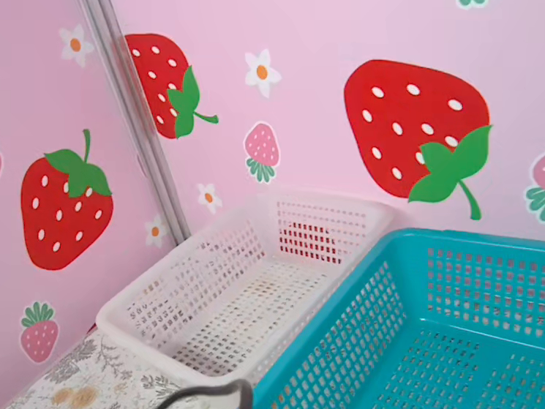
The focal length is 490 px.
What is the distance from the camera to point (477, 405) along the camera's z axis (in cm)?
48.6

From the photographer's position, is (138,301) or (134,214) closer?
(138,301)

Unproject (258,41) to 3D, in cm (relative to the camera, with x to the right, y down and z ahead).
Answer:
(-2.2, -20.5, 69.9)

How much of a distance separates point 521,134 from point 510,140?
1.2cm

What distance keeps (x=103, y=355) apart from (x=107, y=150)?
337 millimetres

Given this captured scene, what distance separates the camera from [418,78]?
597 mm

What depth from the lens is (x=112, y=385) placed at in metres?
0.646

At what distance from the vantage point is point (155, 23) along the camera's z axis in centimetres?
79.2

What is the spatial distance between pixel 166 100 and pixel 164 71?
48mm

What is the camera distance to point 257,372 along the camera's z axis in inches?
18.47

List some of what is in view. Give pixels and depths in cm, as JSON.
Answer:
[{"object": "blue basket", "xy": [326, 365], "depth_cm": 49.0}]

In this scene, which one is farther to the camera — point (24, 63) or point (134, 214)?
point (134, 214)

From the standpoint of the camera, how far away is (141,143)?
0.897m

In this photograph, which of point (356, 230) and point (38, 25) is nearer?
point (356, 230)

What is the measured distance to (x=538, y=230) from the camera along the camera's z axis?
58.8 cm

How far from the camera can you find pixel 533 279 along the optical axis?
1.703ft

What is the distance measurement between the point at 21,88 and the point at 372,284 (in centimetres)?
57.6

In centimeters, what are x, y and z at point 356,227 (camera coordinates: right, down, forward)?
(11.4, 3.2, 69.4)
